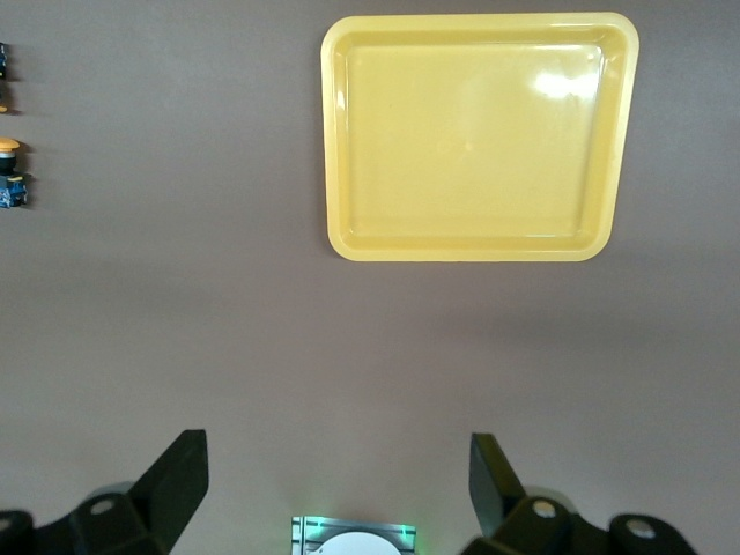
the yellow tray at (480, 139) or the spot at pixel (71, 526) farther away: yellow tray at (480, 139)
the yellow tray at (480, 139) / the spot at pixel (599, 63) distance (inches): 5.9
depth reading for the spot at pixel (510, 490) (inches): 4.5
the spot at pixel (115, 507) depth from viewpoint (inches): 4.2
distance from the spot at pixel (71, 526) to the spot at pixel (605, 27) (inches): 22.6
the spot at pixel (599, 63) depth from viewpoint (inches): 19.3
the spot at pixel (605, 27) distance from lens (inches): 18.2
